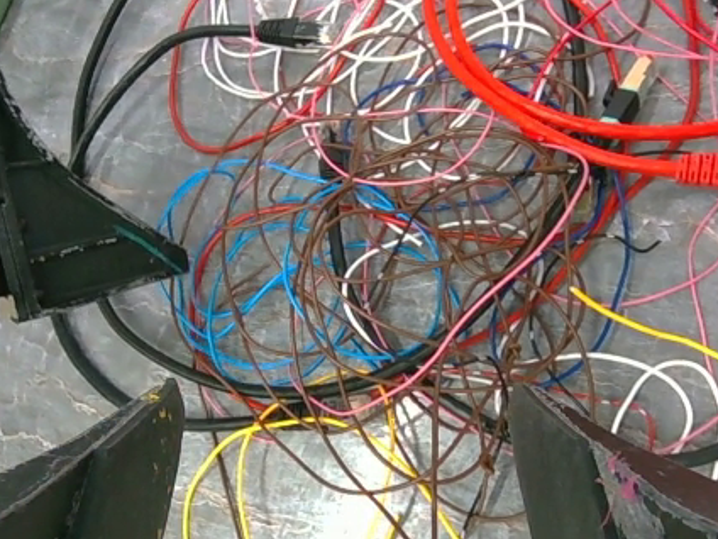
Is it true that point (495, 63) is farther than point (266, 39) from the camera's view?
No

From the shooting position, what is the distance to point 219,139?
14.53 inches

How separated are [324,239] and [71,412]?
170 mm

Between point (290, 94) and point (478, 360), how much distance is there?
6.77 inches

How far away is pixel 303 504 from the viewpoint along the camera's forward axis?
294 mm

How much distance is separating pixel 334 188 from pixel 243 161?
0.063m

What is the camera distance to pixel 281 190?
1.126ft

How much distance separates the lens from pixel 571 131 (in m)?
0.281

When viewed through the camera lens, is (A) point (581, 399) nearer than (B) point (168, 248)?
Yes

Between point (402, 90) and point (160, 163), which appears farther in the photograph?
point (160, 163)

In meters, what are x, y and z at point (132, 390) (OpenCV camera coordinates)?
(-0.119, 0.064, 0.344)

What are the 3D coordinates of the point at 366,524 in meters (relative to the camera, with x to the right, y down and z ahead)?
(0.003, 0.110, 0.281)

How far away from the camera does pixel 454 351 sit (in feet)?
0.914

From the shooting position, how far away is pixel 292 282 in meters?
0.318

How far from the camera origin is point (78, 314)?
371 millimetres

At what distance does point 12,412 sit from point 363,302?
0.219 m

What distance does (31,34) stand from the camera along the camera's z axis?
0.453 metres
